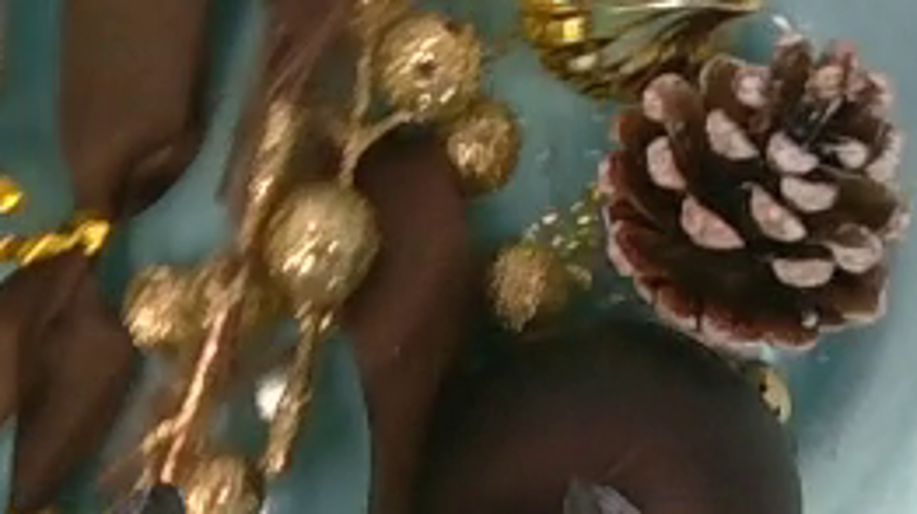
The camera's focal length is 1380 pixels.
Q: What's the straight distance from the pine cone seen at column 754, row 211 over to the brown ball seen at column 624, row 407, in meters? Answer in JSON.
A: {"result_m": 0.029}
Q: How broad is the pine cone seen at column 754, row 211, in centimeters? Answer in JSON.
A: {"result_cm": 3.6}
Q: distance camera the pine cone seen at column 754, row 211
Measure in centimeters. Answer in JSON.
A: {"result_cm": 16.6}
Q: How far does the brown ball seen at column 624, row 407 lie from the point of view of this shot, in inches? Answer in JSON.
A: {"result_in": 6.5}
